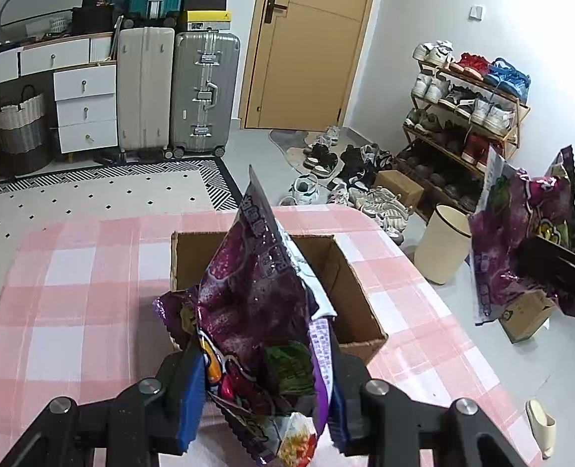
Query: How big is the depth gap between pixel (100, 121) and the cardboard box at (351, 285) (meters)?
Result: 1.03
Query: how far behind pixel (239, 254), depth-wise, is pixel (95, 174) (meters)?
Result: 1.30
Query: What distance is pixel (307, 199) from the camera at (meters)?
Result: 1.37
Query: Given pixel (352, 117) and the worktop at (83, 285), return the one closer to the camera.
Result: worktop at (83, 285)
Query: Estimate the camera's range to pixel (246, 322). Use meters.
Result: 0.10
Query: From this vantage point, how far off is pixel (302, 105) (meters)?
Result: 2.42
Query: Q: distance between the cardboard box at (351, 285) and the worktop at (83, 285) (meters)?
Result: 0.36
